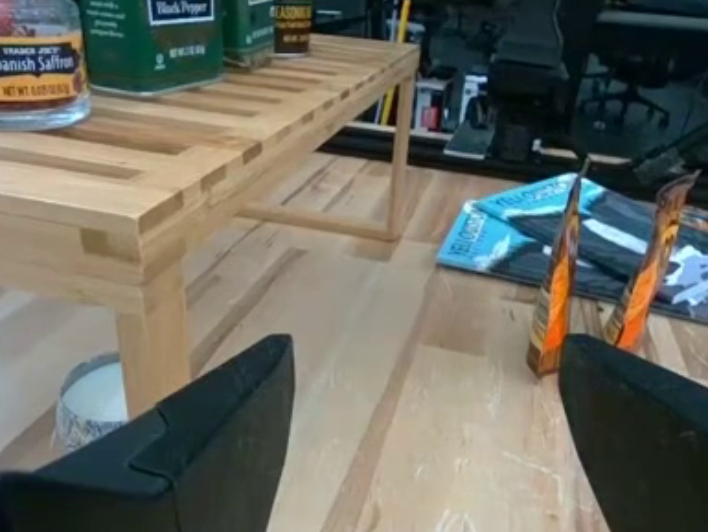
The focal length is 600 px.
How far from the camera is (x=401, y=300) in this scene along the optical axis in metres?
0.46

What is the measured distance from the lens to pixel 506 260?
1.702 feet

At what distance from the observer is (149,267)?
14.3 cm

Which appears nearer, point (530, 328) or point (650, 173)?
point (530, 328)

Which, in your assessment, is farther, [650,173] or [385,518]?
[650,173]

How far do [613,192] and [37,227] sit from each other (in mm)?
646

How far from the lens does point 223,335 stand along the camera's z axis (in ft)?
1.34

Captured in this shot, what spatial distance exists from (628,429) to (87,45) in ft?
0.77

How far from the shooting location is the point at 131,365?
152 millimetres

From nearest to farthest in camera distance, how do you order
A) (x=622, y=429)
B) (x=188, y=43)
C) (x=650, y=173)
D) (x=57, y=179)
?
(x=622, y=429), (x=57, y=179), (x=188, y=43), (x=650, y=173)

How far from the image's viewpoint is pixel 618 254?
1.742 ft

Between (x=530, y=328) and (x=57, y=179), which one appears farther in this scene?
(x=530, y=328)

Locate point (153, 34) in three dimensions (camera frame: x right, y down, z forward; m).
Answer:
(-0.078, -0.091, 0.232)

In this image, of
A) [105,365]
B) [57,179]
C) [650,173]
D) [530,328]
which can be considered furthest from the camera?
[650,173]

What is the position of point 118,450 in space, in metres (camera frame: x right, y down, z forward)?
(-0.025, 0.020, 0.065)

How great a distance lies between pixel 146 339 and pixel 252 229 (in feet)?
1.40

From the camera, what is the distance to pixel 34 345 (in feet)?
1.28

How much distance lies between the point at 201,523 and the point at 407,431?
0.923 feet

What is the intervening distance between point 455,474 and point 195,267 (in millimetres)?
281

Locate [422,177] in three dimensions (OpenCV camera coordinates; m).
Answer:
(0.084, -0.109, 0.734)

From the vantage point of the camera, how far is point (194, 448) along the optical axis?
6.5 centimetres

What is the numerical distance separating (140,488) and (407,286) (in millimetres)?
431

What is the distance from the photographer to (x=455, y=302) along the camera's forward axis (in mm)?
462
